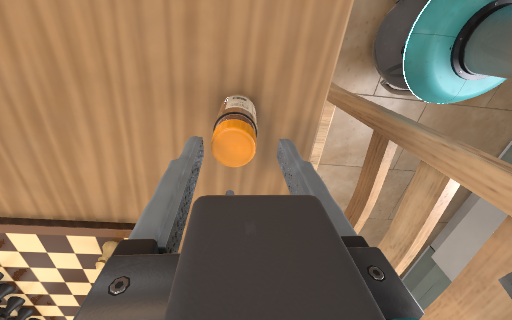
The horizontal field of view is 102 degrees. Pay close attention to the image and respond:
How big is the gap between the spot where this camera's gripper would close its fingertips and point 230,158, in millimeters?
18

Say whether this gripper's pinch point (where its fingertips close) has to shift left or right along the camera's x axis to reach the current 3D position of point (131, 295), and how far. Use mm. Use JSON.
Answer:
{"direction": "left", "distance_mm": 17}

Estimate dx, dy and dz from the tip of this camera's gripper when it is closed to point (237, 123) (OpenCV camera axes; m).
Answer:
(-0.003, -0.020, 0.006)

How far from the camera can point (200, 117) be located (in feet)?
0.874

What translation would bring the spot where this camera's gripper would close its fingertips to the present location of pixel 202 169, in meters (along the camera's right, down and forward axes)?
(-0.066, 0.024, 0.138)

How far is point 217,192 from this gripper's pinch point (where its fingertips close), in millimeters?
179

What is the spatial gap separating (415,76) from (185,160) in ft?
2.527

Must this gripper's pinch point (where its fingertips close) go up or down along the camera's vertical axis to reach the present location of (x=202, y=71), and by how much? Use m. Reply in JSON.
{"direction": "up", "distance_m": 0.091}

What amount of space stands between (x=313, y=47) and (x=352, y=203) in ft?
1.209

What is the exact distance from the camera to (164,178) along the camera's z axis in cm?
10.8

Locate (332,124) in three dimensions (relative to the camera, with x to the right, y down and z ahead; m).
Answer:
(0.399, -0.185, 1.092)

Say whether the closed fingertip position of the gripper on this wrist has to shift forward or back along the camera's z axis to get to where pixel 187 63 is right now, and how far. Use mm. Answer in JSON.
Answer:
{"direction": "forward", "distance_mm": 67}

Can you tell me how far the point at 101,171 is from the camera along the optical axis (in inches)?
11.86

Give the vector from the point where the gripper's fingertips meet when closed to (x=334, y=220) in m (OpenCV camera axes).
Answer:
(0.045, 0.036, -0.079)

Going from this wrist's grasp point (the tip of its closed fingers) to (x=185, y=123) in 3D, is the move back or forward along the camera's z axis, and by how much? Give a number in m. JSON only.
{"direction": "forward", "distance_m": 0.102}

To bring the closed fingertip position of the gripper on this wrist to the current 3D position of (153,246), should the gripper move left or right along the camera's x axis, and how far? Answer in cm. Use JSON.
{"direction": "left", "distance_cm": 2.3}

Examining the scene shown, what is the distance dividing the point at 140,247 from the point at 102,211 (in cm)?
34.7

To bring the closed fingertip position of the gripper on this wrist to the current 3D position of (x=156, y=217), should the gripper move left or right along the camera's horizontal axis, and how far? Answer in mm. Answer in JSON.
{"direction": "left", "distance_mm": 28}

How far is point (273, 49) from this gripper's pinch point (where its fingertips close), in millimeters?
132

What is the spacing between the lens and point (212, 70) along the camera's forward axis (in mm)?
239
